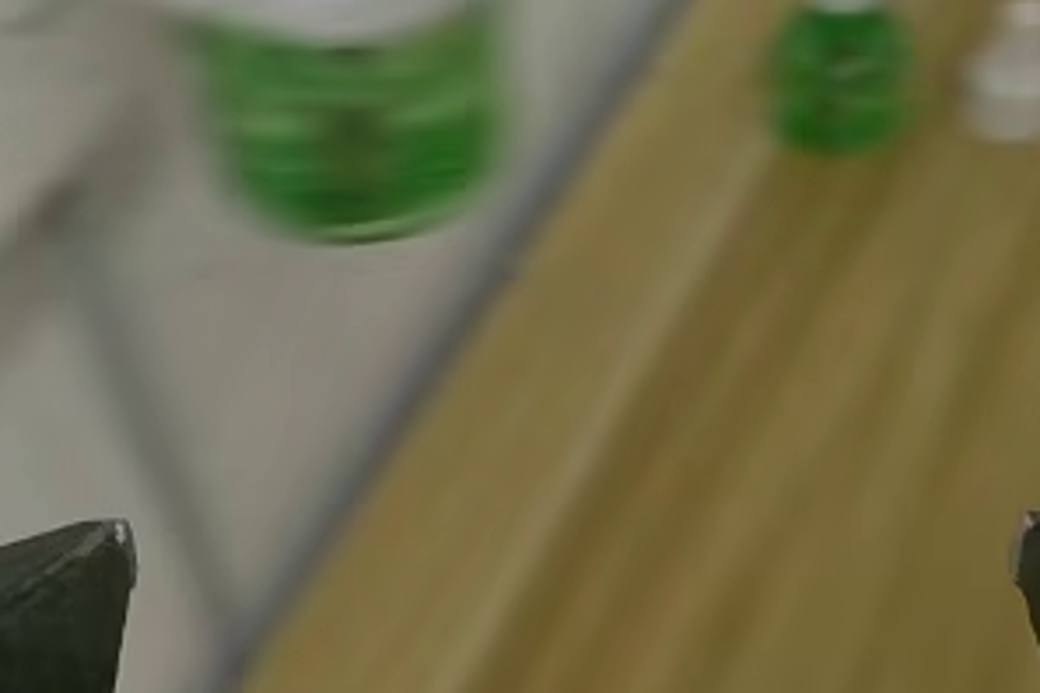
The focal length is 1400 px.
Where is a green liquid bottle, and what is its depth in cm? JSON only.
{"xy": [390, 169], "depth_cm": 18.8}
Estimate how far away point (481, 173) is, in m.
0.20
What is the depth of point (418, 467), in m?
0.40
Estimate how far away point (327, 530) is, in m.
0.39
